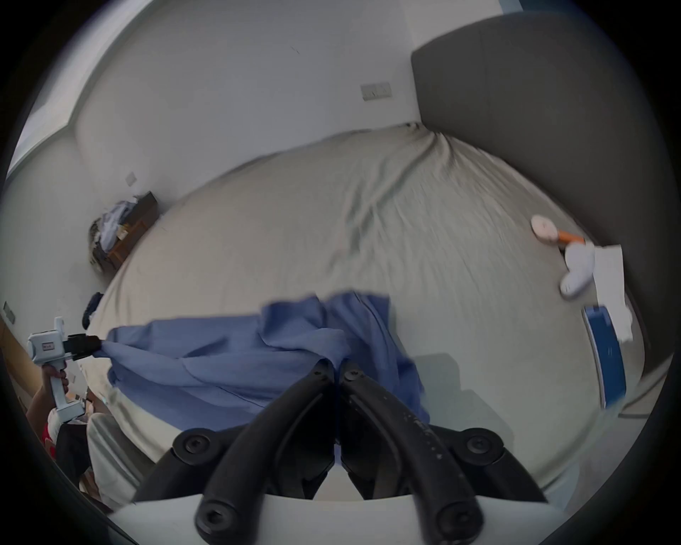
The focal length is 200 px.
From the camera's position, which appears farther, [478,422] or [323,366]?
[478,422]

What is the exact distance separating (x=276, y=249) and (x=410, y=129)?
3.448 feet

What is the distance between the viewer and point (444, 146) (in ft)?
1.86

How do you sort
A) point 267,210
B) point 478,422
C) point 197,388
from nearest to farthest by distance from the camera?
point 478,422 < point 197,388 < point 267,210

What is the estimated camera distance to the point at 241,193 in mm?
694

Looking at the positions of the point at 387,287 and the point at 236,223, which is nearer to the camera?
the point at 387,287

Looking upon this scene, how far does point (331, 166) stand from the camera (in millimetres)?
628

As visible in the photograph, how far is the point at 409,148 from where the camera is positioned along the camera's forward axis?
0.61 metres

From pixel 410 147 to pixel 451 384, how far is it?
761 mm

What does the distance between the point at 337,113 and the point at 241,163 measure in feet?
2.42

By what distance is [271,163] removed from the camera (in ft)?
3.09

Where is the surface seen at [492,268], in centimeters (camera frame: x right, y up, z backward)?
(20.7, 0.7, -22.4)

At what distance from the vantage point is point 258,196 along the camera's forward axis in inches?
23.81

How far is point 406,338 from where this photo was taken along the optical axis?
0.20 meters

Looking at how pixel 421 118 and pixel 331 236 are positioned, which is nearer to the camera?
pixel 331 236

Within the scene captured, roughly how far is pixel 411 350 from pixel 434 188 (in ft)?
1.16

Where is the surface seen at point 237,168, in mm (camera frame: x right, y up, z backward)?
(-708, 719, -1149)

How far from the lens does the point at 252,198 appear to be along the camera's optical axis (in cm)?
60.7

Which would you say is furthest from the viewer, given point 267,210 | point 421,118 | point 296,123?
point 296,123

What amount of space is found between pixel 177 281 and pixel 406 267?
509 mm

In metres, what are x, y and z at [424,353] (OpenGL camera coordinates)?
(0.085, -0.082, -0.184)

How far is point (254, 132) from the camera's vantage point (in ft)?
3.39

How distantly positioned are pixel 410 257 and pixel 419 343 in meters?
0.12
